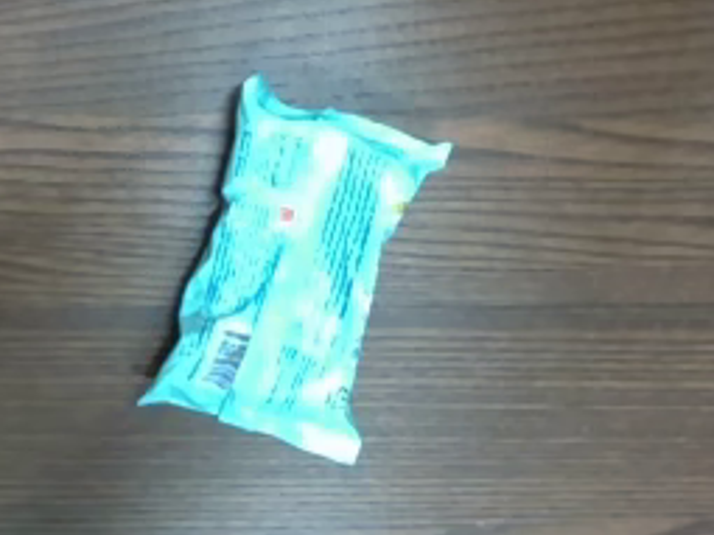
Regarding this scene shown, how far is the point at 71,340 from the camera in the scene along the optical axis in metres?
0.34

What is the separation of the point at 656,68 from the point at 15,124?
0.25m

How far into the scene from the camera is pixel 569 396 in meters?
0.38

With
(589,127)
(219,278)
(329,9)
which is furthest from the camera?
(589,127)

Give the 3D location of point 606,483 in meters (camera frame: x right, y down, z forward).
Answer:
(0.099, 0.088, 0.389)

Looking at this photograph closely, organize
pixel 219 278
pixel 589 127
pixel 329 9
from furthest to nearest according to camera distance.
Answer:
pixel 589 127 → pixel 329 9 → pixel 219 278

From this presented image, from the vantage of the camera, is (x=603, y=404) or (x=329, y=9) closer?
(x=329, y=9)

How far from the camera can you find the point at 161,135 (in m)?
0.34

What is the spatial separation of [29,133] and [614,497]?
0.905ft

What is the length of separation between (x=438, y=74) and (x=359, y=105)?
3.3 centimetres

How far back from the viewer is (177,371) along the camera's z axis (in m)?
0.33

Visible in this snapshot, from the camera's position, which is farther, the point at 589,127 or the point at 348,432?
the point at 589,127

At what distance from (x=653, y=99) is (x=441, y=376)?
140mm

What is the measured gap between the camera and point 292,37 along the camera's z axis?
348 mm

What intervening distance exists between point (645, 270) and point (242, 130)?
17.6 cm

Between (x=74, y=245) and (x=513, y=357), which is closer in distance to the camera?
(x=74, y=245)

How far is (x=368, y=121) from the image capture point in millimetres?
331

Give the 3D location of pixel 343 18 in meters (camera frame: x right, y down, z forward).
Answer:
(-0.006, -0.096, 0.351)

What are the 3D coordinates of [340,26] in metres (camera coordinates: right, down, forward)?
(-0.007, -0.093, 0.351)

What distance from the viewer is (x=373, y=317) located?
0.36 m

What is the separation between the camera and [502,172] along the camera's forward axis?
0.37 m

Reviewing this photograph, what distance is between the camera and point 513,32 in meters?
0.36

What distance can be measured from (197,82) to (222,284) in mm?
79
